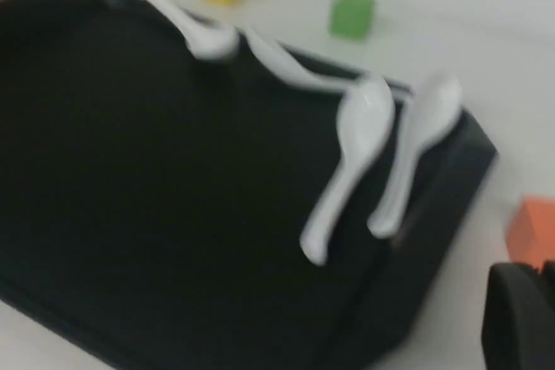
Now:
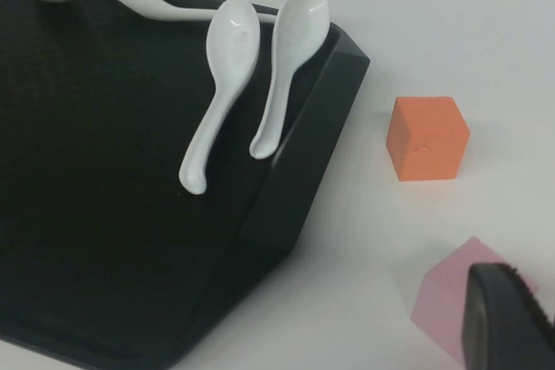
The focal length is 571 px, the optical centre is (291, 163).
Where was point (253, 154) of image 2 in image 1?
[373, 232]
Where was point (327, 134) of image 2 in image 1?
[447, 223]
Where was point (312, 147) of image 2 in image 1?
[432, 235]
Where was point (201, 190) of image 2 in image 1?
[322, 261]
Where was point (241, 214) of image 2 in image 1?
[355, 290]
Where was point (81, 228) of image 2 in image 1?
[211, 279]
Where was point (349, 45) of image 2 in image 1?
[478, 134]
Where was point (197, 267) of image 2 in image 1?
[311, 336]
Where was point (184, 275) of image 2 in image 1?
[298, 342]
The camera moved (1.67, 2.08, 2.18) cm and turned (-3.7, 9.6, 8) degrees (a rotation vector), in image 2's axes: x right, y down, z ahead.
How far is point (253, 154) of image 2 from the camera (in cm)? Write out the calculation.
Match in image 1: (373, 232)
Lens distortion: small
With the camera's turn undone = (373, 232) rotated by (3.7, -9.6, -8) degrees = (283, 189)
Parallax in y = 189 - 154 = 35 px
Pixels from centre = 189 - 163 = 26 px
Depth = (focal length * move down - pixels from centre * move ahead) / parallax = (571 * 2.08 - 26 * 2.18) / 35 = (1187.68 - 56.68) / 35 = 1131 / 35 = 32.3 cm
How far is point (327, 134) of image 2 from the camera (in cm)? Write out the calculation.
Match in image 1: (447, 223)
Lens distortion: small
With the camera's turn undone = (447, 223) rotated by (3.7, -9.6, -8) degrees = (352, 170)
Parallax in y = 170 - 134 = 36 px
Pixels from centre = 170 - 163 = 7 px
Depth = (focal length * move down - pixels from centre * move ahead) / parallax = (571 * 2.08 - 7 * 2.18) / 36 = (1187.68 - 15.26) / 36 = 1172.42 / 36 = 32.6 cm
